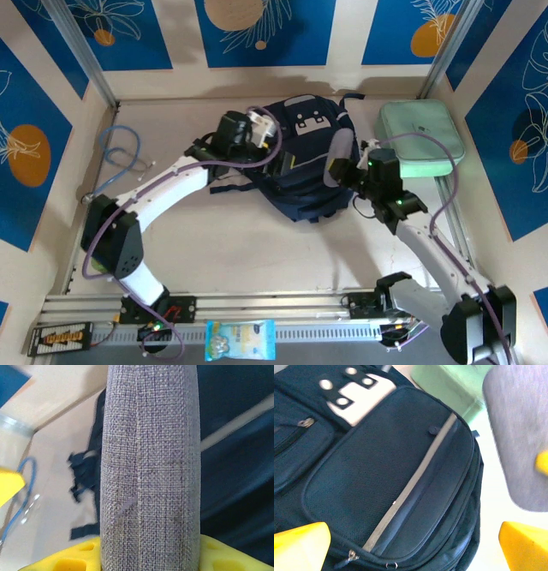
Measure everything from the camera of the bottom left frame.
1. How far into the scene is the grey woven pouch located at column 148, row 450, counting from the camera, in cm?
Around 6.1 centimeters.
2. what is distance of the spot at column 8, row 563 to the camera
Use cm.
61.7 centimeters.
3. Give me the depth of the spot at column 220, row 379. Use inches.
About 7.6 inches.
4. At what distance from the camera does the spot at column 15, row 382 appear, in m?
Maybe 0.652 meters.
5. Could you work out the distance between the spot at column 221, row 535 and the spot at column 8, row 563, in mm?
~662 millimeters
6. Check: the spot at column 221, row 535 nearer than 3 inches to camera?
nope
